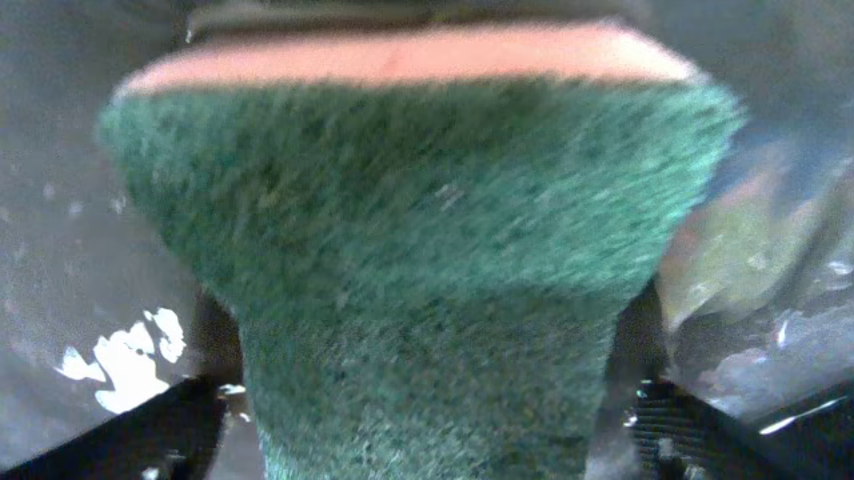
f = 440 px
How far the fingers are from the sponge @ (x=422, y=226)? ~5.2 centimetres
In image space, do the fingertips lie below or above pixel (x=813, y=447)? above
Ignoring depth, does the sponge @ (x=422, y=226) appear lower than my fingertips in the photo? no
